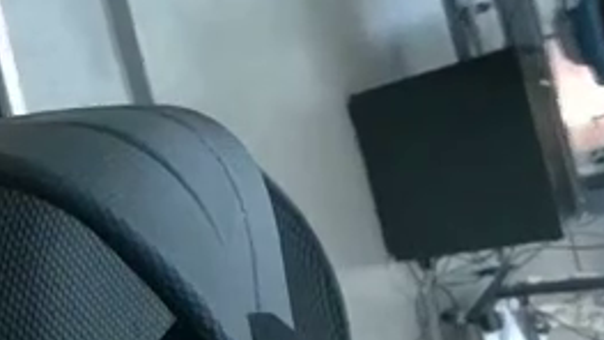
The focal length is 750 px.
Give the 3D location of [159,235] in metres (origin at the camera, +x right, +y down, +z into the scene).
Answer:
(-0.017, 0.008, 0.086)

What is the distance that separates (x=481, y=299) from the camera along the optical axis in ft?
9.741

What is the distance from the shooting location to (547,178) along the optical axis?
2360 mm

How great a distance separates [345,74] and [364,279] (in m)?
0.712

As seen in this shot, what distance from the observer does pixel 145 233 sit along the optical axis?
8.3cm

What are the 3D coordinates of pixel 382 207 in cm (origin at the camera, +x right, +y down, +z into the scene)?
(26.2, 13.2, 265.2)

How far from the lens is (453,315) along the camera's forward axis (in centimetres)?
293.9

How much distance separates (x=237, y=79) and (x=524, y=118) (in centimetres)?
87.1

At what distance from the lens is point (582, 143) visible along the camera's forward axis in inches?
115.63

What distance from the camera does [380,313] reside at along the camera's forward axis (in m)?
2.536

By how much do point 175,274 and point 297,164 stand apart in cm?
220.7

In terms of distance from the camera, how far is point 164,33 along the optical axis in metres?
1.861

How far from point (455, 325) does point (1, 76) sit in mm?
2783

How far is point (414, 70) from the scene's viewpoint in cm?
319.2

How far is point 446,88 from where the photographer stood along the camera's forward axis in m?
2.458

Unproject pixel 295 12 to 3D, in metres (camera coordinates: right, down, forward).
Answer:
(-0.033, -0.503, 2.464)
